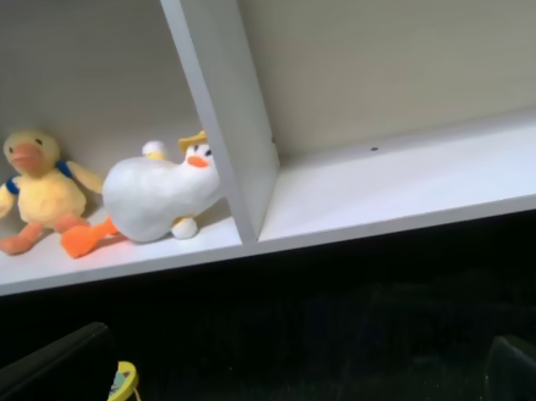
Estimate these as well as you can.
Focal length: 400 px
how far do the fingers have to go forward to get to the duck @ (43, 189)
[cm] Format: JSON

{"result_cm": 30.2}

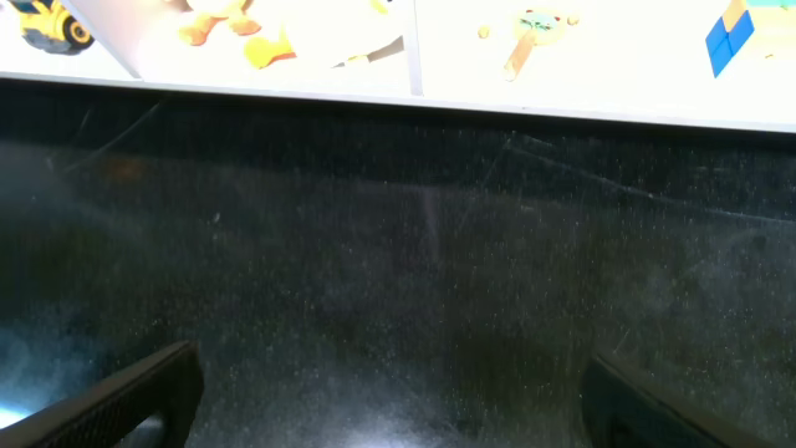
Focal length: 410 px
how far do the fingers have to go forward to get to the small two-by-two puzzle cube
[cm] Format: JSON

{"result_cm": 27.2}

